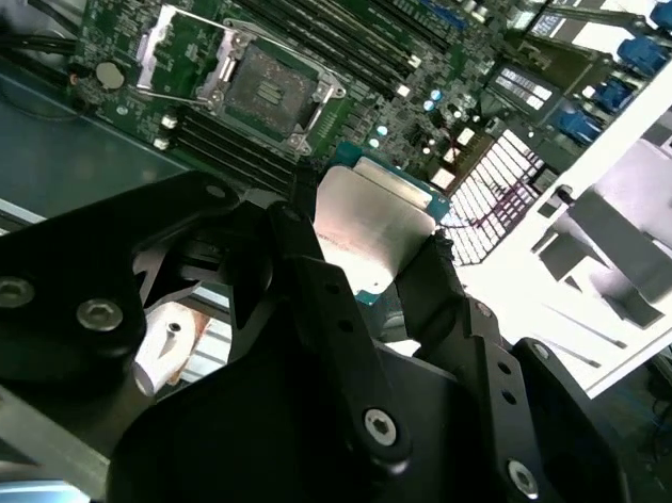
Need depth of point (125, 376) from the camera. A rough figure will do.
The camera is 6 centimeters from point (125, 376).
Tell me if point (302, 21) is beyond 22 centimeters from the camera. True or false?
true
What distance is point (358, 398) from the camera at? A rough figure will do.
Its depth is about 6 centimeters.
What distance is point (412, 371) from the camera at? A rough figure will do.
I'd say 9 centimeters.
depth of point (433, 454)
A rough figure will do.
Roughly 7 centimeters from the viewpoint.
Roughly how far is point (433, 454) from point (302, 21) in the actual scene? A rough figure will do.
Looks like 31 centimeters.
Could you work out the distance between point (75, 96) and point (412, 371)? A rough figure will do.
Roughly 36 centimeters in a straight line.
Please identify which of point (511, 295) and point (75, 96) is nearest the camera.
The closer one is point (75, 96).
